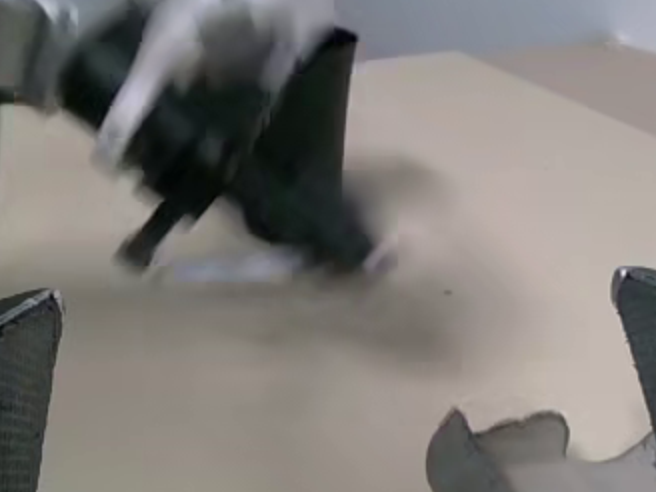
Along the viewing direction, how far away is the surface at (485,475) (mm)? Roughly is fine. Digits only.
259

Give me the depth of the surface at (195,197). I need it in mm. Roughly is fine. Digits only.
304

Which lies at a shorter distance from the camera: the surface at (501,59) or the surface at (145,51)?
surface at (145,51)

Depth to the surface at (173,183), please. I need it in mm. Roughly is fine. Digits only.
298

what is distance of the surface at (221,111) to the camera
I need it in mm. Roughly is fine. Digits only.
297

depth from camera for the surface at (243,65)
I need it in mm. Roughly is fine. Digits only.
296

